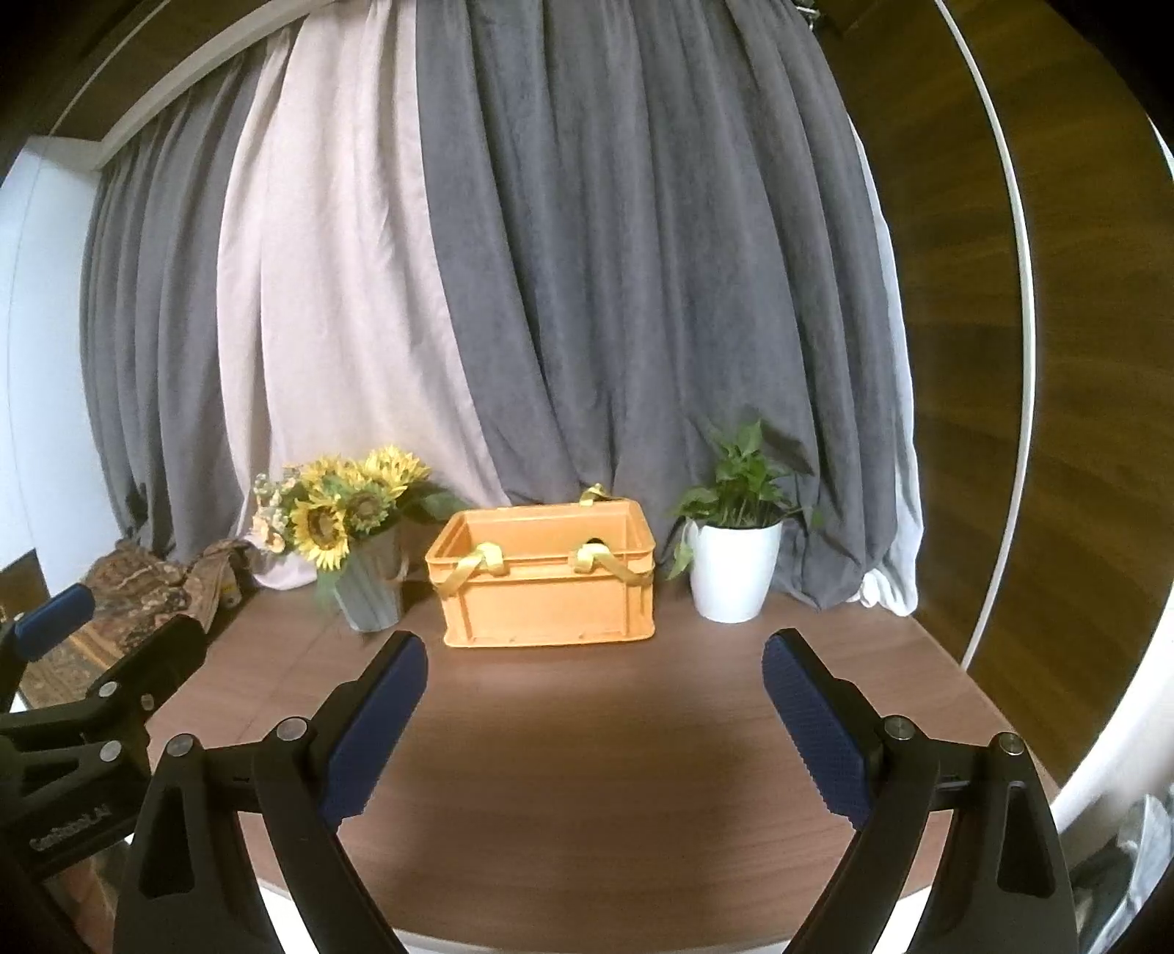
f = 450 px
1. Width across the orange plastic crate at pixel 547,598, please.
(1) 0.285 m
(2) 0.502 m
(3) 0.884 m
1
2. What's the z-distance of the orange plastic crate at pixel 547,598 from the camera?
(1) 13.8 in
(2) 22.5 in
2
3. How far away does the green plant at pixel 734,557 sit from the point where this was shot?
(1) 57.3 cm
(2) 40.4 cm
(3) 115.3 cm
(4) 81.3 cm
1
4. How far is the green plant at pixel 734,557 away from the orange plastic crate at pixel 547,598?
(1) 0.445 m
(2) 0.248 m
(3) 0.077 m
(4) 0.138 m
2
